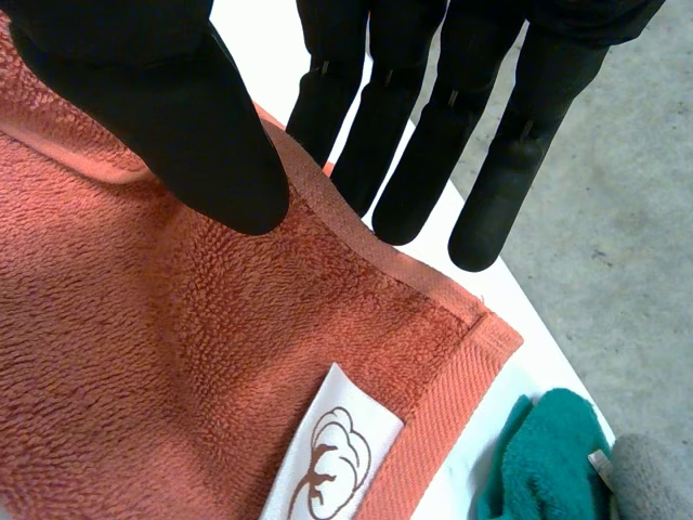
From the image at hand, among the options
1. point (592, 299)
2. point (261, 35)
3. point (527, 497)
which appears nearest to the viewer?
point (527, 497)

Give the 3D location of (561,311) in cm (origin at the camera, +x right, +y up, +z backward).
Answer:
(29.7, -7.5, -57.6)

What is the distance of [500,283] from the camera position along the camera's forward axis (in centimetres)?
54.1

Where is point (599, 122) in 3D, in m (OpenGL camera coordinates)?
(0.311, 0.162, -0.512)

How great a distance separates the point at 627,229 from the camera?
0.518 metres

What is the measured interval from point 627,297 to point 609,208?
114mm

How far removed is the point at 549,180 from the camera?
554mm

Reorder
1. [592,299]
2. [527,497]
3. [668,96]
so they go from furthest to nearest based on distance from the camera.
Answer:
[592,299], [668,96], [527,497]

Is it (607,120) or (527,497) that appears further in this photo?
(607,120)

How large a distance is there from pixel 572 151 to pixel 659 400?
0.333 metres

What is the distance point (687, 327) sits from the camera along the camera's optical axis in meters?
0.504

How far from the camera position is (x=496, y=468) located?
0.849ft

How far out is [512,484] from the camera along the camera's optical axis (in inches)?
9.02

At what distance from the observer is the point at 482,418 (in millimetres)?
308

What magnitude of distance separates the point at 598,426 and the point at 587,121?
0.362m

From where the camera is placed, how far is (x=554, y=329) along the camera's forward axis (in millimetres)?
585

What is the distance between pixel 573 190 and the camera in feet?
1.776

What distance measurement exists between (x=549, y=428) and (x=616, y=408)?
0.359 meters

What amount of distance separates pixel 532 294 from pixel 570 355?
3.82 inches

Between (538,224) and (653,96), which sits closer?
(653,96)

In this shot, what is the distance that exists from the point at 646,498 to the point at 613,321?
0.373 meters

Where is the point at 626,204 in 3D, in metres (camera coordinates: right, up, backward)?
(0.345, 0.063, -0.514)

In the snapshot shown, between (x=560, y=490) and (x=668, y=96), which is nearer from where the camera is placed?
(x=560, y=490)
